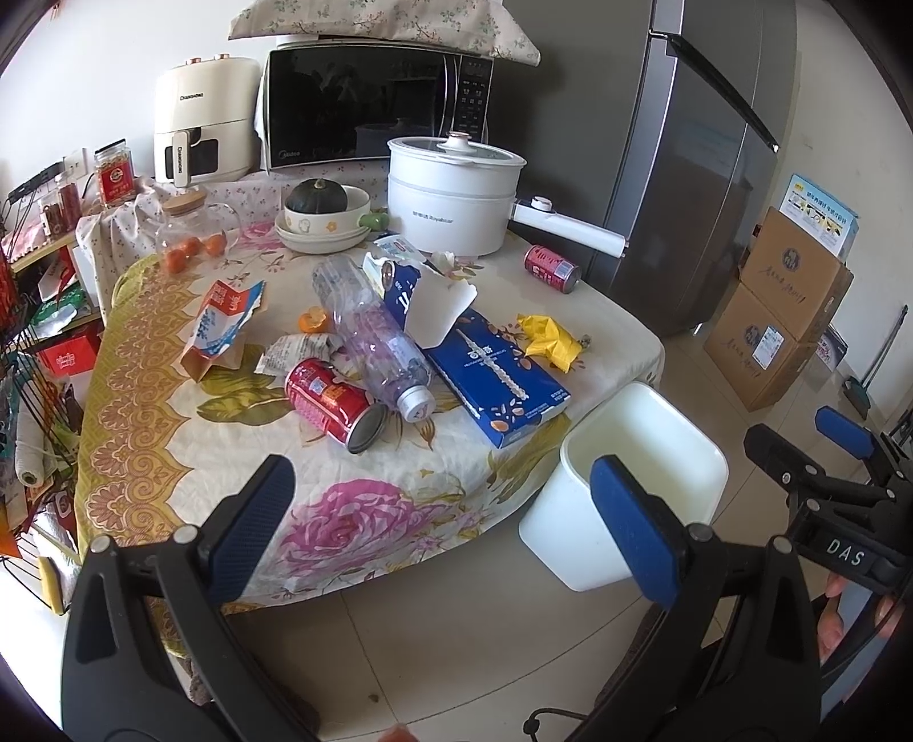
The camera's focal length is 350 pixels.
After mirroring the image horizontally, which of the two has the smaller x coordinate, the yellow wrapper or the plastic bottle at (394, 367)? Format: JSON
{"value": "the yellow wrapper"}
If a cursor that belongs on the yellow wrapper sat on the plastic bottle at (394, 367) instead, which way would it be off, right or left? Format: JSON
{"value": "left"}
